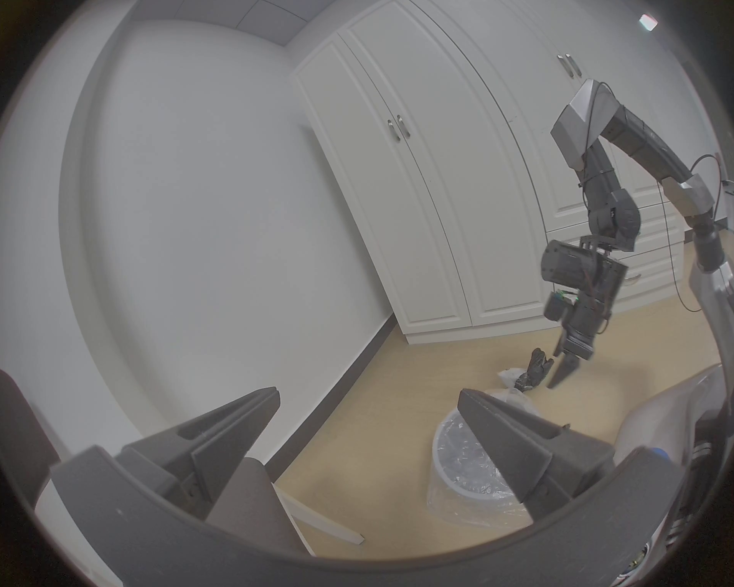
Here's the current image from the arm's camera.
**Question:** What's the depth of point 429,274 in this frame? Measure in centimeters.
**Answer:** Its depth is about 91.4 centimeters.

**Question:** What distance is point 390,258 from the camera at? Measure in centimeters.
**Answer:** 97.8 centimeters.

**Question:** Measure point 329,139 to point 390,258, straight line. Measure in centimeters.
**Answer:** 69.1 centimeters

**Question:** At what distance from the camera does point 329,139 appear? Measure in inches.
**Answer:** Close to 33.2 inches.

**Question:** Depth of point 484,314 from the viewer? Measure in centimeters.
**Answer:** It's about 85.7 centimeters away.

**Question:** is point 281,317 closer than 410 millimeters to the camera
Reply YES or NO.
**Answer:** NO

